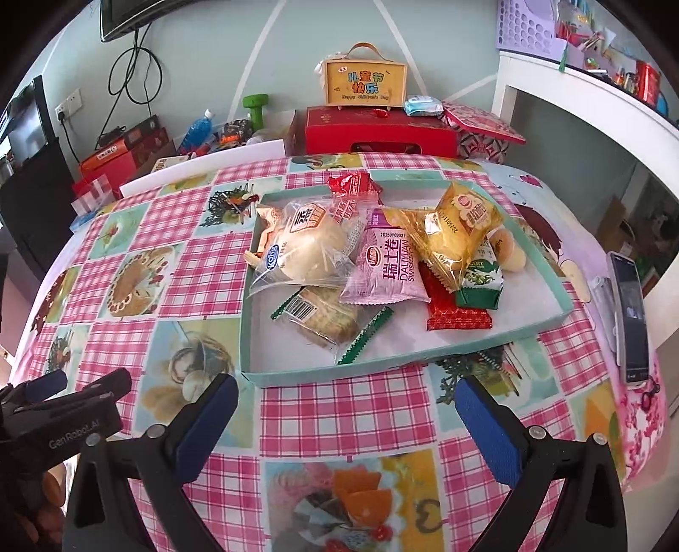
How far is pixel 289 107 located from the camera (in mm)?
589

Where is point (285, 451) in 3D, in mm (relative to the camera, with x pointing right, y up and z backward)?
(-41, -105, -157)

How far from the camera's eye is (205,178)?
374 millimetres

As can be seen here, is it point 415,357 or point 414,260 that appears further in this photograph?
point 414,260

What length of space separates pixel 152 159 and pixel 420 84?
0.797m

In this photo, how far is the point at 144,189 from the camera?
410 millimetres

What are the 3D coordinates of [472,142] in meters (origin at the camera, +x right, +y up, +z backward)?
(0.328, 0.401, -0.519)

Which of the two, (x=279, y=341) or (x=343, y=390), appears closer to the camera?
(x=343, y=390)

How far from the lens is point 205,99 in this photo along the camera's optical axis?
514 mm

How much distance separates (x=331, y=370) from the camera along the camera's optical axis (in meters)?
0.172

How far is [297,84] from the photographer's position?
0.534 m

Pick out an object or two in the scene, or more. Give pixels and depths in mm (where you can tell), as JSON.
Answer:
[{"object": "pink Swiss-roll packet", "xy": [388, 272], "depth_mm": 189}, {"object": "desk", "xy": [318, 416], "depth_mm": 173}, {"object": "white smartphone", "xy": [632, 306]}, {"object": "yellow cake pouch", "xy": [456, 229], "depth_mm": 166}, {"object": "clear-bagged white steamed bun", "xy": [305, 255]}, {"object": "shallow teal cardboard tray", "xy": [373, 363], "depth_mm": 171}]

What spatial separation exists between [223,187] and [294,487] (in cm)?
40.6

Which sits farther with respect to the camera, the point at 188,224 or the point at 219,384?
the point at 188,224

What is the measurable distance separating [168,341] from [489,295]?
11.52 inches

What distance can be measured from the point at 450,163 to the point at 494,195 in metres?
0.101

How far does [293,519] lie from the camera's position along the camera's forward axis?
0.126 m

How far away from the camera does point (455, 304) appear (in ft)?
0.673
